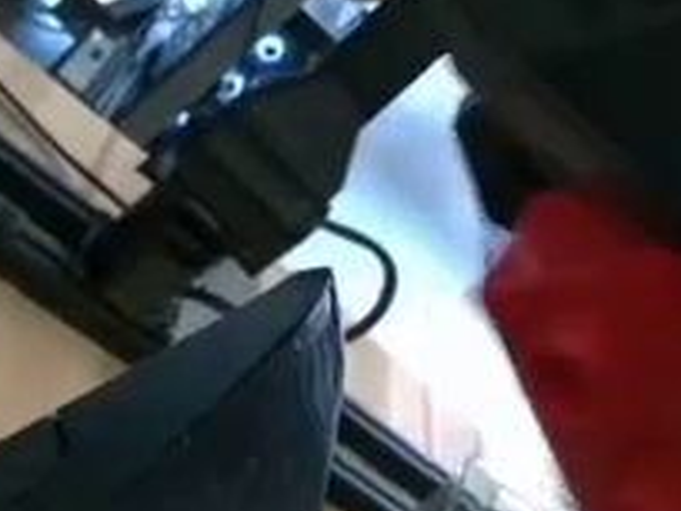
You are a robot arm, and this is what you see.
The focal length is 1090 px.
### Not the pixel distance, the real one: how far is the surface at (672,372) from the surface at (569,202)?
0.7 inches

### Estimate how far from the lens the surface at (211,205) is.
22.3 inches

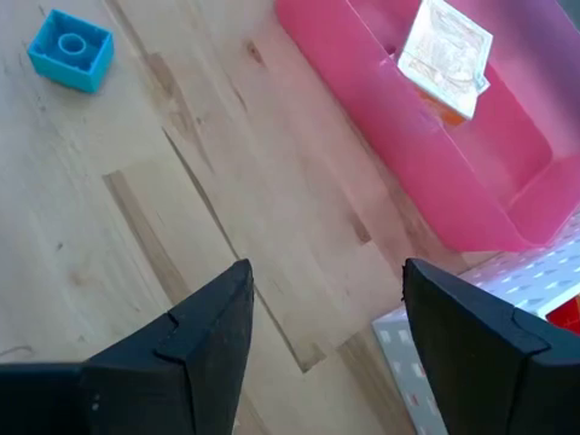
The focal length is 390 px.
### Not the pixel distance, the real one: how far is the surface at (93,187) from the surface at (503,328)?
8.4 inches

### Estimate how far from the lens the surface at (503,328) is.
2.6 inches

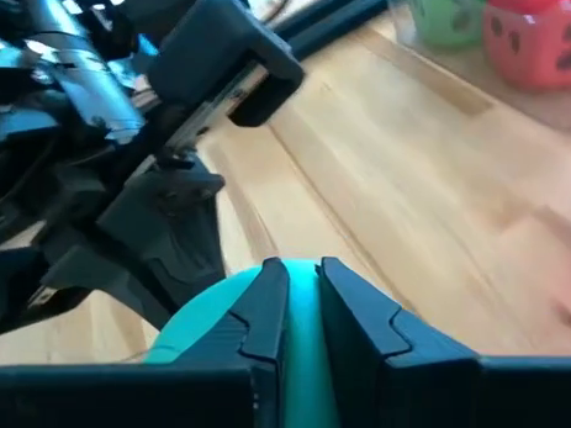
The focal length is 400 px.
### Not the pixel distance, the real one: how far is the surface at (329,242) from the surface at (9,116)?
9.5 inches

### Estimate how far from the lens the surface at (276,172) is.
15.0 inches

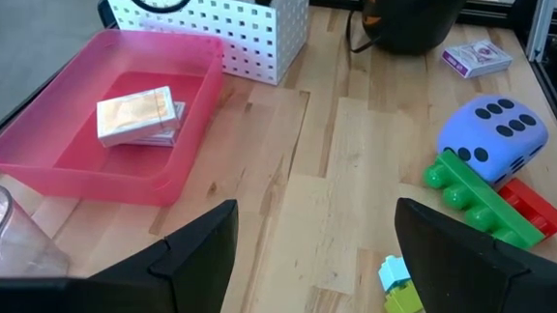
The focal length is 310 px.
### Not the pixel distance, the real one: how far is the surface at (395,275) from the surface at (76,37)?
104.7 inches

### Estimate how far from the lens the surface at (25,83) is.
75.5 inches

